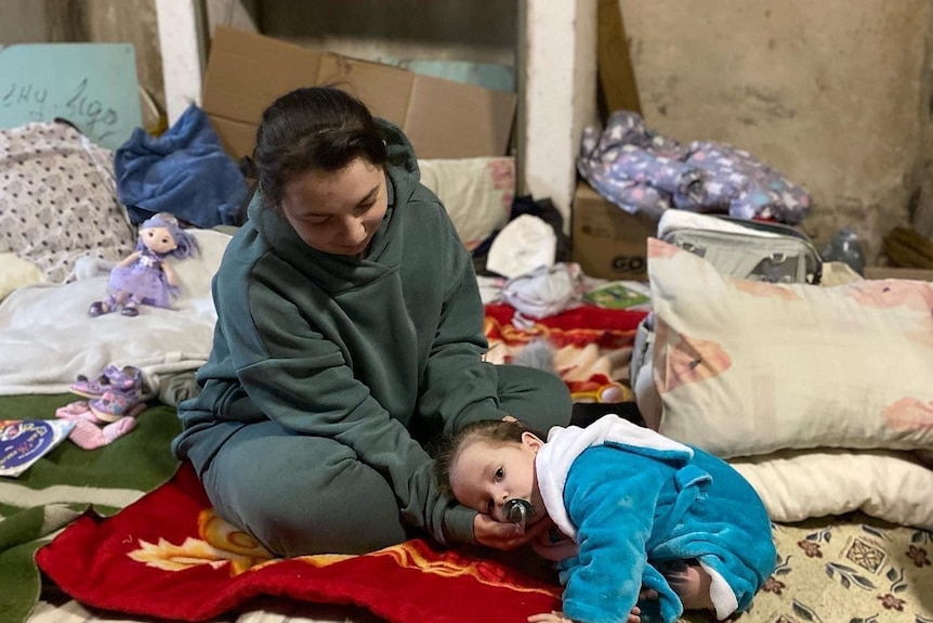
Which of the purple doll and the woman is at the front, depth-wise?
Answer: The woman.
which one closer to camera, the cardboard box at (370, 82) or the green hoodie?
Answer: The green hoodie.
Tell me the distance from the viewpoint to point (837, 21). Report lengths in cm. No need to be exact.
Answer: 328 centimeters.
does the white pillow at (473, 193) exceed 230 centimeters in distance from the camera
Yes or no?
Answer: Yes.
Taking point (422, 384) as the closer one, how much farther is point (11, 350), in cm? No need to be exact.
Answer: 32 centimeters.
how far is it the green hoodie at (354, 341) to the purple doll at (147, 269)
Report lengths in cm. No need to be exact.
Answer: 83 centimeters.
